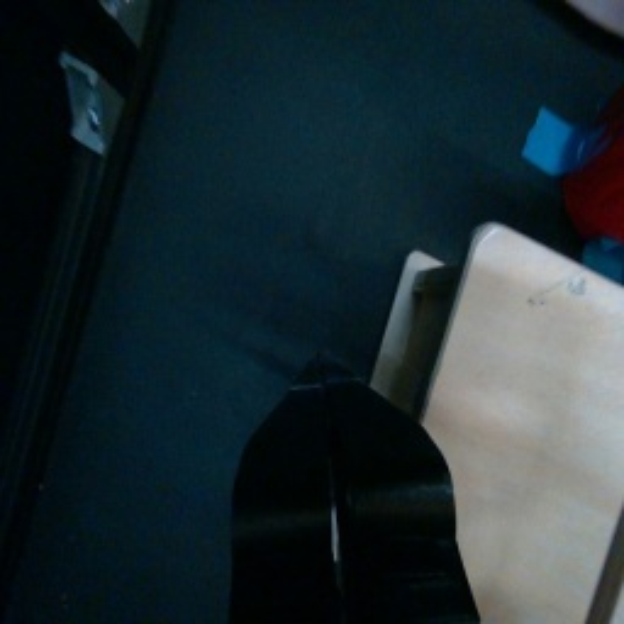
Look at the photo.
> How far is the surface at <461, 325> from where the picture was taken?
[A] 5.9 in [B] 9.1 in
A
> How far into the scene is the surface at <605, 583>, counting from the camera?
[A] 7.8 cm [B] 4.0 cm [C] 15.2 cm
C
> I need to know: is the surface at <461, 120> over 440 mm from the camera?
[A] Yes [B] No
B
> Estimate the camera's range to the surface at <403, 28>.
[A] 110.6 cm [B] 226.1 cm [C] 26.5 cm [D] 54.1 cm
C
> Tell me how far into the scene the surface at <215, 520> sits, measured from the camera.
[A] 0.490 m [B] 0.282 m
B
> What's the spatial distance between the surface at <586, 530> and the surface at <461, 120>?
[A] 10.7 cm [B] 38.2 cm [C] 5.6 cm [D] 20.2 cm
D
